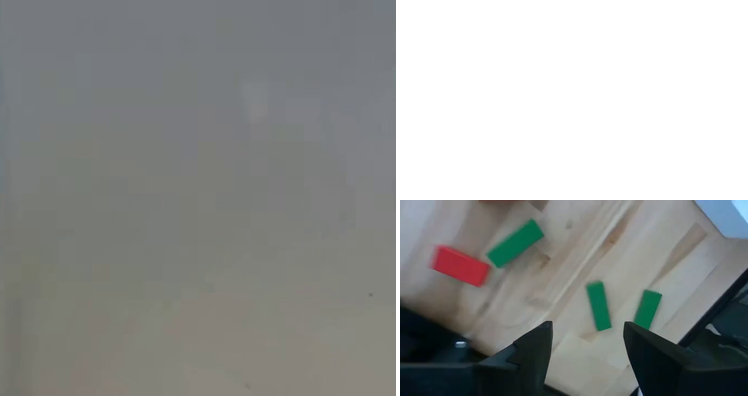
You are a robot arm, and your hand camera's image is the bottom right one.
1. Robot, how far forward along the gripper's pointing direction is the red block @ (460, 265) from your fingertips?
12.5 centimetres.
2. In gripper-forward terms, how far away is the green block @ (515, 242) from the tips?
13.6 centimetres.
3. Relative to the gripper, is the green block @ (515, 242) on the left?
Yes.
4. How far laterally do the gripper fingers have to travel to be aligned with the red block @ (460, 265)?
Left by 15.6 centimetres.
